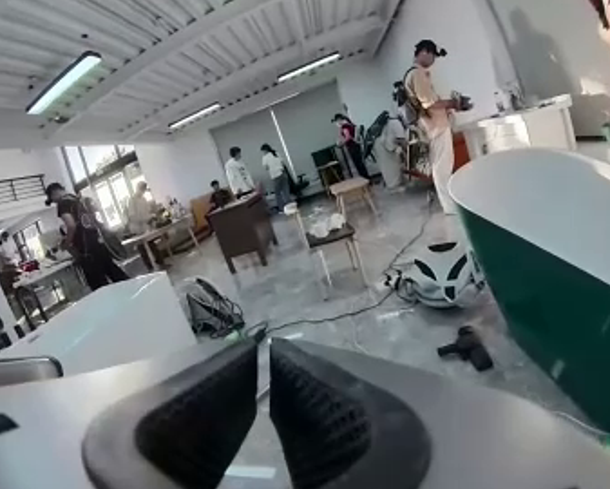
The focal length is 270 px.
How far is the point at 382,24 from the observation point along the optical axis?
11.962 feet

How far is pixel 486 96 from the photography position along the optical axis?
8.308 feet

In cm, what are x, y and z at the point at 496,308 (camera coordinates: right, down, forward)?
(96.6, 34.1, 128.6)

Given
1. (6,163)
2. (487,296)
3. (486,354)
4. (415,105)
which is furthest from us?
(6,163)

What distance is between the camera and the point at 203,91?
4086 millimetres

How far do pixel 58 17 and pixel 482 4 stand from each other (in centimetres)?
391.8

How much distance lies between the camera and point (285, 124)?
4466 mm

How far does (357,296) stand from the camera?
6.214 feet

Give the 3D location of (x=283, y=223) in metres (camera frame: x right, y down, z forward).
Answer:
(-0.384, -0.368, 4.916)

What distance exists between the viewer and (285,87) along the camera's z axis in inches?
167.98

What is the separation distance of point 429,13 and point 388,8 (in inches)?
39.26

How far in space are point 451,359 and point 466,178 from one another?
2.673 feet

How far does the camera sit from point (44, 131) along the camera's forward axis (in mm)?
2715

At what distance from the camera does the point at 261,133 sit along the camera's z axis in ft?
15.05

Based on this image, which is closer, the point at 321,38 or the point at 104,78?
the point at 104,78

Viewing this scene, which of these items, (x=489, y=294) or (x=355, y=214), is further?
(x=355, y=214)

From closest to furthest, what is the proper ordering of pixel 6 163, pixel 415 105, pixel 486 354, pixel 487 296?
pixel 486 354 → pixel 487 296 → pixel 415 105 → pixel 6 163

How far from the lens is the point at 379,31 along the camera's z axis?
13.083 feet

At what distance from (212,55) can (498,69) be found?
11.933 ft

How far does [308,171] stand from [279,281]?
2.73m

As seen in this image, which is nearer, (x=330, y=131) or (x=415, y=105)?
(x=415, y=105)

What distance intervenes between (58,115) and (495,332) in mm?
5073

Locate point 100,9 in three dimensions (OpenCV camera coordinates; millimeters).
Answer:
(-1752, -2044, 1453)
